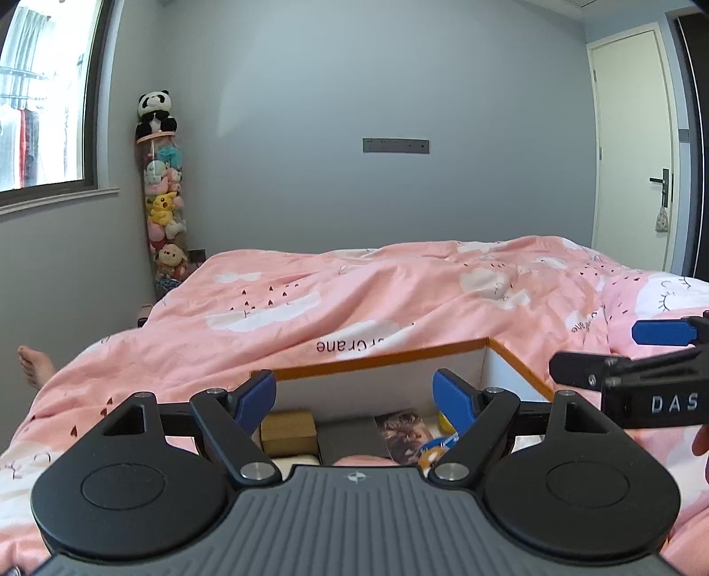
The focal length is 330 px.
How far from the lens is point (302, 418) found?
34.3 centimetres

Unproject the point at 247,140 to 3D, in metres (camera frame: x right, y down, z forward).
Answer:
(-0.698, -1.000, 1.881)

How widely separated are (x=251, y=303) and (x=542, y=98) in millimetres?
2477

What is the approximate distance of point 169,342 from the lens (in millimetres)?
474

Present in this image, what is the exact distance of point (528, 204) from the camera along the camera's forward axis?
2112 mm

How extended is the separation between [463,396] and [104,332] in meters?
1.881

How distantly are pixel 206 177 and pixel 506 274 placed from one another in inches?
75.59

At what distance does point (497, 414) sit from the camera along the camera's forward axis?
0.082 metres

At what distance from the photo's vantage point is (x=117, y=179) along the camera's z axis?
1.459 m

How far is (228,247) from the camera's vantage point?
2095 mm

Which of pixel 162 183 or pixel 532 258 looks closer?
pixel 532 258

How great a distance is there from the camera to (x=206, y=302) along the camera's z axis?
74.5 cm

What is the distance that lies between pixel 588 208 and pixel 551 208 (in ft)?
1.367

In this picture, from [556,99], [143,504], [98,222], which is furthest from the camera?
[556,99]

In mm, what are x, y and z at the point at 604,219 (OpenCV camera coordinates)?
(1978, -610, 2034)

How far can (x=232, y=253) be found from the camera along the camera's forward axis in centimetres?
106.2

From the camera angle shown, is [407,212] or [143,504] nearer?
[143,504]

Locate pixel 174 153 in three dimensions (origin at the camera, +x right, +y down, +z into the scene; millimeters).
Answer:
(-1143, -899, 1727)

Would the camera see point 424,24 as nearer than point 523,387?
No

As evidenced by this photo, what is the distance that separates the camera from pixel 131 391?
39.1 cm

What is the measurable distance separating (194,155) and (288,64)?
0.867 metres

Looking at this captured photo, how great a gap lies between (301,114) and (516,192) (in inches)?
61.45

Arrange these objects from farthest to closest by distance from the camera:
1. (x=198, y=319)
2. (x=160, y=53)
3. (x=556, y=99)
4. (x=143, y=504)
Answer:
1. (x=556, y=99)
2. (x=160, y=53)
3. (x=198, y=319)
4. (x=143, y=504)
